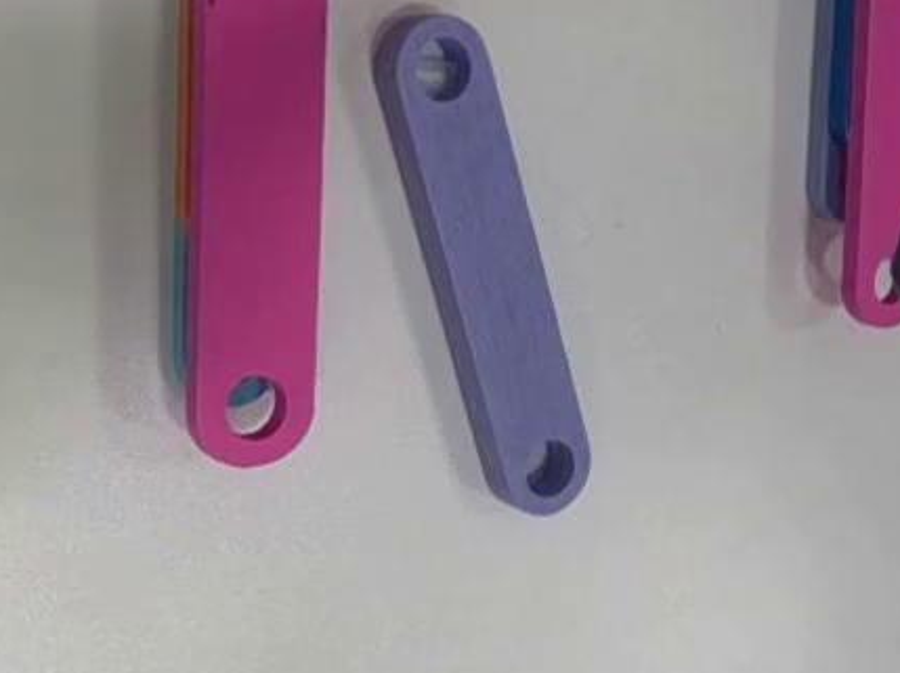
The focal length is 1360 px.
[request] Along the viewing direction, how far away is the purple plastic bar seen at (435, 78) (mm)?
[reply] 217 millimetres
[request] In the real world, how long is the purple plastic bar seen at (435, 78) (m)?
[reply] 0.087 metres
